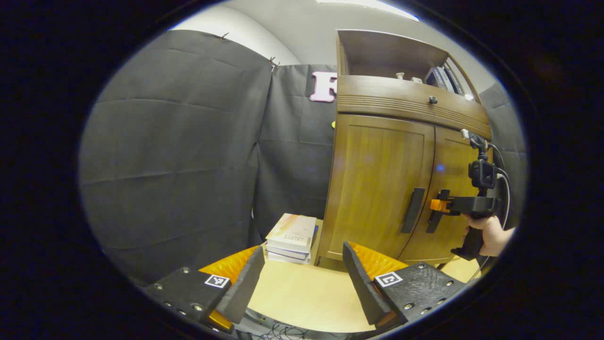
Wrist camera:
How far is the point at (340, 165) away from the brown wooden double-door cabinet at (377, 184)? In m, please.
0.121 m
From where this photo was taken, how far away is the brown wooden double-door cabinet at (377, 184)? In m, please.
Estimated at 0.376 m.
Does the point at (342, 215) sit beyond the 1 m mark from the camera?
No.
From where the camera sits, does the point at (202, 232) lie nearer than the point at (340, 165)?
No.
